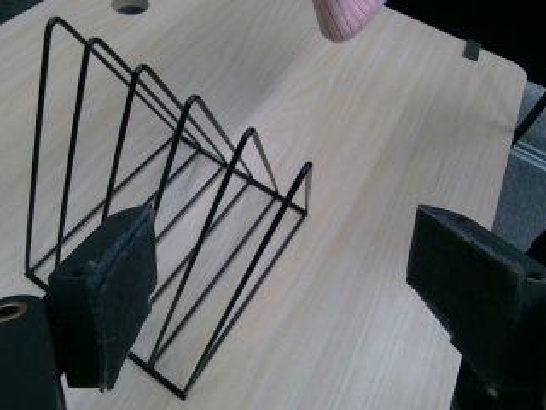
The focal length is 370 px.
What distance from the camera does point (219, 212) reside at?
0.35 meters

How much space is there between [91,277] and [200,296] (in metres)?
0.25

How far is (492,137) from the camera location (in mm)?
470

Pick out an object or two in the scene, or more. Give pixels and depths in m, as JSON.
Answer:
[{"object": "rack", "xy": [171, 212], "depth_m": 0.342}]

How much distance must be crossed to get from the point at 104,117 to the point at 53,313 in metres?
0.37

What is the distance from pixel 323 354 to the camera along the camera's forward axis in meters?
0.30

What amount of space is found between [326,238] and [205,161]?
0.471ft

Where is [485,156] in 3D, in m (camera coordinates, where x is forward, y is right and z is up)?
(0.450, 0.250, 0.057)

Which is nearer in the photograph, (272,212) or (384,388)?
(384,388)

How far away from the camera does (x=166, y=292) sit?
30.3 cm

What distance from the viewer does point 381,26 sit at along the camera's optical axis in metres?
0.55

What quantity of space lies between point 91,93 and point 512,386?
1.440ft

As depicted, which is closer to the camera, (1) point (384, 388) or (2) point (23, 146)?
(1) point (384, 388)

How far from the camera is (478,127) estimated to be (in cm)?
47.6

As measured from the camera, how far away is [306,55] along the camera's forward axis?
490mm

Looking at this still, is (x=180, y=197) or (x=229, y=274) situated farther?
(x=180, y=197)

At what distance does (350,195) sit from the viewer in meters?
0.39

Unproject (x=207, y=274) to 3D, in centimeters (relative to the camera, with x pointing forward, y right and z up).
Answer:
(31.8, -5.7, -6.0)
